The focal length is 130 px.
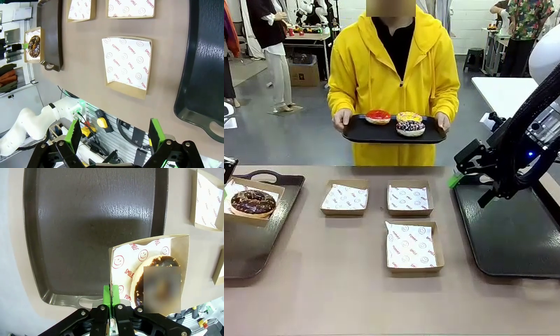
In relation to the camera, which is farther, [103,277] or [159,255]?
[103,277]

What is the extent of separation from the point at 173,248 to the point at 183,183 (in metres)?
0.188

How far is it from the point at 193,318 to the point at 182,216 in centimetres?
83.7

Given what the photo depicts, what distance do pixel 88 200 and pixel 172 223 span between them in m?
0.195

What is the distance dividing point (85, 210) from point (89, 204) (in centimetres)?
1.6

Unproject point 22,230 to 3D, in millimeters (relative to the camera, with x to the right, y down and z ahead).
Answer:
(-205, -53, 237)

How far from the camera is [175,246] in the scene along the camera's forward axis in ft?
0.544

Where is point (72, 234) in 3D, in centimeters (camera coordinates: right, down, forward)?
(-8.1, -4.1, 25.2)

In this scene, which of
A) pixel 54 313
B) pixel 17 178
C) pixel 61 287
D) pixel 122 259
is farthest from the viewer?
pixel 54 313

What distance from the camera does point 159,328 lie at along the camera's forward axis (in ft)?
0.254

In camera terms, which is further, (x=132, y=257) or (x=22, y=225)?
(x=22, y=225)

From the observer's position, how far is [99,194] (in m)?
0.228

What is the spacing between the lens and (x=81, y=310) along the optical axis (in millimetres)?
97

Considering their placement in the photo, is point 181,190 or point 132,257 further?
point 181,190

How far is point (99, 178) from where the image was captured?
0.215 meters

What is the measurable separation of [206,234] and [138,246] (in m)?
0.286

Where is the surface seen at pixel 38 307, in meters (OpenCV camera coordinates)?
(-0.230, 0.169, 0.325)

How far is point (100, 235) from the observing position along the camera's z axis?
0.259m

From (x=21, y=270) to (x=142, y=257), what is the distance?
30.5 centimetres

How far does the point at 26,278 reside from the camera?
0.283 m

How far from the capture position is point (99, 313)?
0.097 meters

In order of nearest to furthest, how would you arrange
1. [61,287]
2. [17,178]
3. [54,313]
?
[17,178]
[61,287]
[54,313]

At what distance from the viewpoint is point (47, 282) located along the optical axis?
0.960ft
